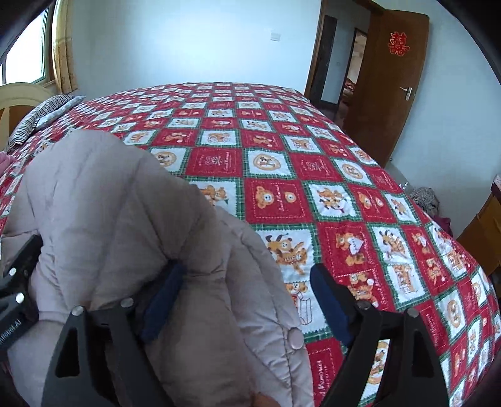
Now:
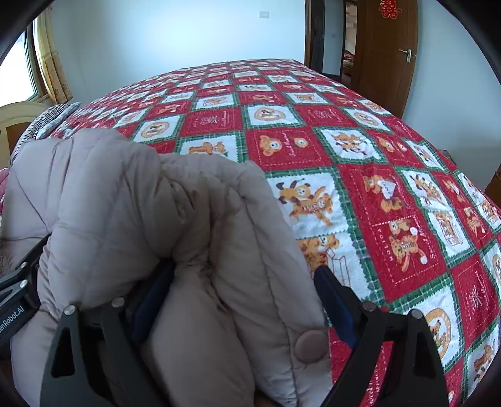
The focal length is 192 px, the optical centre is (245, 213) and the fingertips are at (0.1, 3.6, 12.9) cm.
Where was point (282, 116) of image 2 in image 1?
[277, 166]
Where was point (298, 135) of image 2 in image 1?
[289, 188]
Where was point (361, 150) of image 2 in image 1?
[340, 207]
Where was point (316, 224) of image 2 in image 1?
[292, 273]
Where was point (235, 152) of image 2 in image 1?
[234, 201]
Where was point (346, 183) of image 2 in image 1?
[321, 240]
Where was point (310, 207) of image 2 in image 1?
[289, 258]
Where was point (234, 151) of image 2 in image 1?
[234, 200]
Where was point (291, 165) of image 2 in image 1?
[279, 219]
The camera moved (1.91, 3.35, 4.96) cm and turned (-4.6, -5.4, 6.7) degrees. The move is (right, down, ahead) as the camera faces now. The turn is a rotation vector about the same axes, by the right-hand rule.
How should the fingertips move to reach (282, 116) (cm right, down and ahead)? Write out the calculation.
Same point in image 1: (277, 166)
Lens distortion: too large to triangulate
Estimated depth ~ 27.4 cm
Right of the camera ~ 5.9 cm
Down from the camera ~ -15.5 cm
Offset = (right, down, depth) - fingertips = (5.9, -15.5, 27.4) - (0.1, 3.6, 12.9) = (5.8, -19.1, 14.5) cm
Is that point where the fingertips would close? no
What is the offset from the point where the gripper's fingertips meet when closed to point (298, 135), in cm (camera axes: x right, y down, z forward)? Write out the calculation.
Same point in image 1: (289, 188)
Lens distortion: too large to triangulate
Estimated depth ~ 23.5 cm
Right of the camera ~ 7.1 cm
Down from the camera ~ -10.5 cm
Offset = (right, down, depth) - fingertips = (7.1, -10.5, 23.5) - (0.1, 3.6, 12.9) = (7.0, -14.1, 10.6) cm
Is that point where the fingertips would close? no
